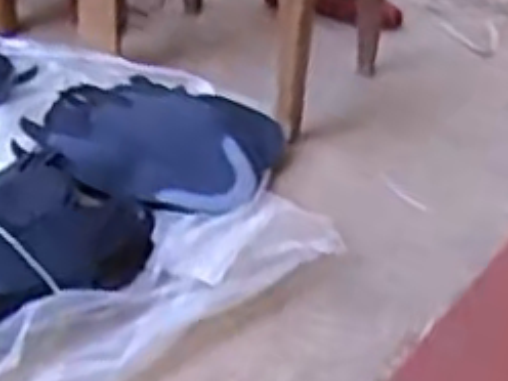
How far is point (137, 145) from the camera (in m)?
1.46
